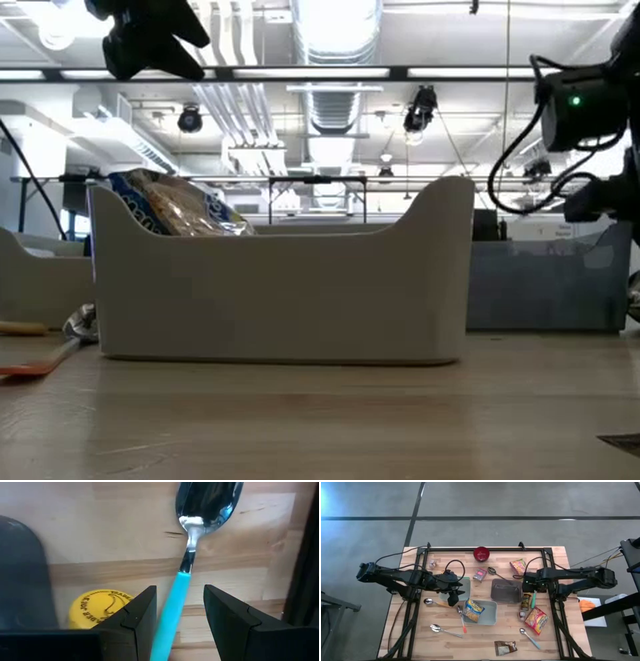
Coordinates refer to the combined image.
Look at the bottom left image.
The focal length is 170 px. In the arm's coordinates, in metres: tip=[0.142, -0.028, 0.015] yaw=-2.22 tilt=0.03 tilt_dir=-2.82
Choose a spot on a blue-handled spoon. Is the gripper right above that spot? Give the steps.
Blue-handled spoon: pixel (195, 540)
Spot straight below the gripper: (180, 578)
Error right in the picture: about 0.010 m
Error up in the picture: about 0.029 m
Picture right, in the arm's axes = (cos(yaw), sin(yaw)) = (cos(-2.22), sin(-2.22)) = (-0.605, -0.797)
Picture up, in the arm's axes = (-sin(yaw), cos(yaw)) = (0.797, -0.605)
Move = error right * picture right + error up * picture up = 0.010 * (-0.605, -0.797) + 0.029 * (0.797, -0.605) = (0.017, -0.026) m
New position = tip + move = (0.142, -0.028) + (0.017, -0.026) = (0.159, -0.054) m
Distance to move = sqrt(0.017^2 + (-0.026)^2) = 0.031 m
Lined up (within 0.02 m)? 0.031 >= 0.02, so no
